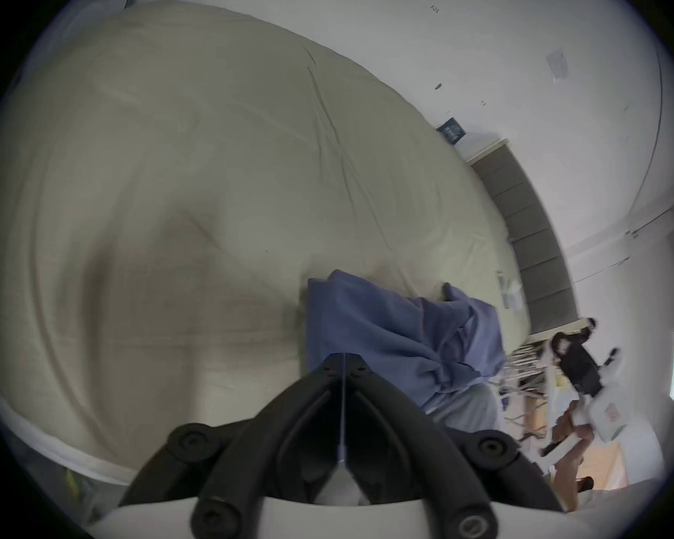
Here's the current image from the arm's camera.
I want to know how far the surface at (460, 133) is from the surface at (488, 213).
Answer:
61.8 cm
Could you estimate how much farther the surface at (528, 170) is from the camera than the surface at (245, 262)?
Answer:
102.5 cm
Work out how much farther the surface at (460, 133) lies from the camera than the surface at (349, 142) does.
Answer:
70.4 cm
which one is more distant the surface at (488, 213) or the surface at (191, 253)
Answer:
the surface at (488, 213)
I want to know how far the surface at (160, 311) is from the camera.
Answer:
10.1 cm
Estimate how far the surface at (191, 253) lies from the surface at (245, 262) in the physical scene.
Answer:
3.9 cm
